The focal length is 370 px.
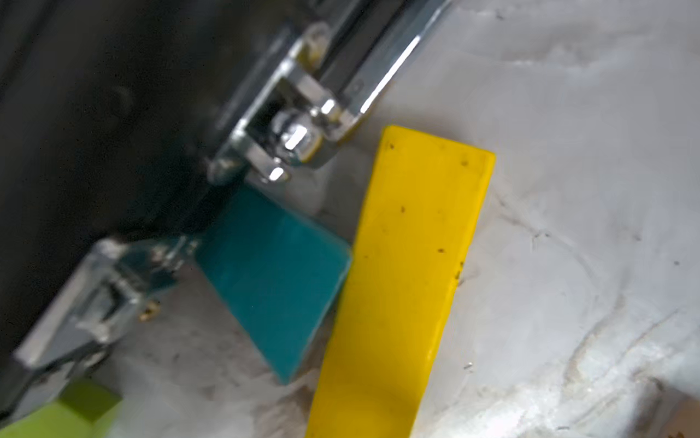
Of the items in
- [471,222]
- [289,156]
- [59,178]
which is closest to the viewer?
[59,178]

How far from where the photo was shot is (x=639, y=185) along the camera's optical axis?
110mm

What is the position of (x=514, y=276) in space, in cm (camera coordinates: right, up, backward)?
(4.8, -1.7, -11.0)

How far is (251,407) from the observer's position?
0.374ft

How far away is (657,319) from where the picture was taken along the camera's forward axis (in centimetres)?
11.1

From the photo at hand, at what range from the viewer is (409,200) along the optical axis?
0.315ft

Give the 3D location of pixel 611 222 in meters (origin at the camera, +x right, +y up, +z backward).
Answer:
(0.075, -0.002, -0.110)

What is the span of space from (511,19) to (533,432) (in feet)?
0.372

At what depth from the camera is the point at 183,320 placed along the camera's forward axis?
0.373ft

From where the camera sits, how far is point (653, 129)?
0.110m

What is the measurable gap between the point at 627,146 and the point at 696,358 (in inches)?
2.49

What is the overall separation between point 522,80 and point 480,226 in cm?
3.9

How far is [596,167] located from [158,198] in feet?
0.371

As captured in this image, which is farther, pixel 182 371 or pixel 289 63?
pixel 182 371

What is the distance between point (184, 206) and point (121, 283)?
0.059 feet

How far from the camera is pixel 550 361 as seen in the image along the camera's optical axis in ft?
0.363

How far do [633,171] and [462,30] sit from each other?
0.198 ft

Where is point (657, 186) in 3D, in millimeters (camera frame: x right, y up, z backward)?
(86, 8, -110)

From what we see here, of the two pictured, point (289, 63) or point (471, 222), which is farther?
point (471, 222)

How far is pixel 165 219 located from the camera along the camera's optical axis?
0.070 meters

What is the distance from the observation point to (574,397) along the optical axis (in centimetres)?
11.1

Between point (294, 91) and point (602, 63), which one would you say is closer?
point (294, 91)

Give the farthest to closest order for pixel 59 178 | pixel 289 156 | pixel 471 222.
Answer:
pixel 471 222 → pixel 289 156 → pixel 59 178
